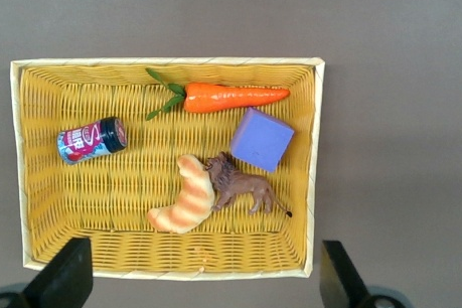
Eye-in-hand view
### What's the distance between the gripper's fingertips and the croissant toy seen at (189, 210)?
384 mm

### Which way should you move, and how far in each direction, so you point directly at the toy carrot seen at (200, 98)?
left 32 mm / up 31 mm

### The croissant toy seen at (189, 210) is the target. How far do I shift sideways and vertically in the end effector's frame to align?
left 49 mm / down 125 mm

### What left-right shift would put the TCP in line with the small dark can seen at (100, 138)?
left 162 mm

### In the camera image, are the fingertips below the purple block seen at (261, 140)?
yes

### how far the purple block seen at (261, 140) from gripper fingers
334 mm

